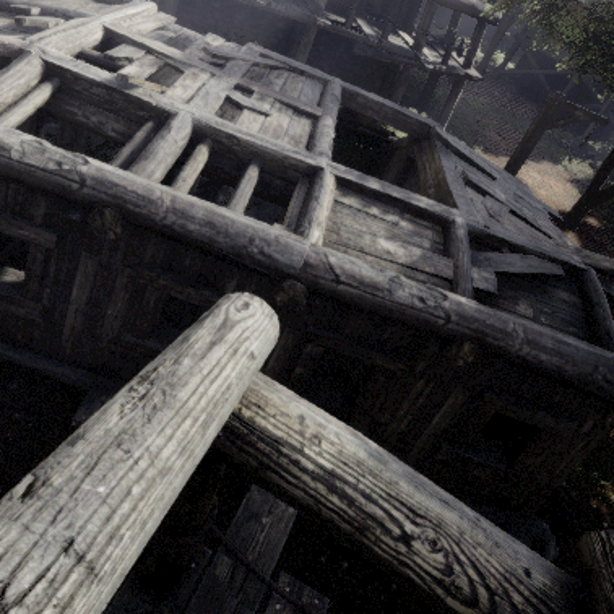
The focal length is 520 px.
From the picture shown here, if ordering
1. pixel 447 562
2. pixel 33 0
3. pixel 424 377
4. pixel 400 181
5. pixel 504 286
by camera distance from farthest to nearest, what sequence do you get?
pixel 400 181 → pixel 33 0 → pixel 504 286 → pixel 424 377 → pixel 447 562

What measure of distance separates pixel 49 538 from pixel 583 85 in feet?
120

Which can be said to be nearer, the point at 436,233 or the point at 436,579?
the point at 436,579

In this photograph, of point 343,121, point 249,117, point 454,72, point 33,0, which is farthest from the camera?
point 454,72

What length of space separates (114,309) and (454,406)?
178 inches

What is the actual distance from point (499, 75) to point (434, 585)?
116 feet

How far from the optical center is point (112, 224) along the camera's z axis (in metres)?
5.83

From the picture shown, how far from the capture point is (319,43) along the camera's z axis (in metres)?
19.2

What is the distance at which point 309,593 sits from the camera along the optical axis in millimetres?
4772

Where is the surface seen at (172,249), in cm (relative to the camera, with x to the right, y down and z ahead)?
(-157, -71, 608)

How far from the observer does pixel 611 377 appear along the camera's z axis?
649 centimetres

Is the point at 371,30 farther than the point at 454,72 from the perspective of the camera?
No

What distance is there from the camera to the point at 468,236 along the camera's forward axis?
7.69 meters

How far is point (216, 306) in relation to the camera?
2.81m

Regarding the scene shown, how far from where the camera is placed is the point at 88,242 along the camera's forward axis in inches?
240

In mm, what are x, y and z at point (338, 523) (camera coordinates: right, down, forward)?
(162, 1055, 2827)

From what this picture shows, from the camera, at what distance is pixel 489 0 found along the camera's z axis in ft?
58.0

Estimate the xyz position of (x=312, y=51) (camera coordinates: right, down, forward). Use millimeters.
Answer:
(238, -10231, 19323)

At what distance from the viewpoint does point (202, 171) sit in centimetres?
761

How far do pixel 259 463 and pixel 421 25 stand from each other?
19.0m

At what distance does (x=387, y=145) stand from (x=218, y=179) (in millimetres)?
8759

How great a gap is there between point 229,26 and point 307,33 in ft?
10.7

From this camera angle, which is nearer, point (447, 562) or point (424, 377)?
point (447, 562)
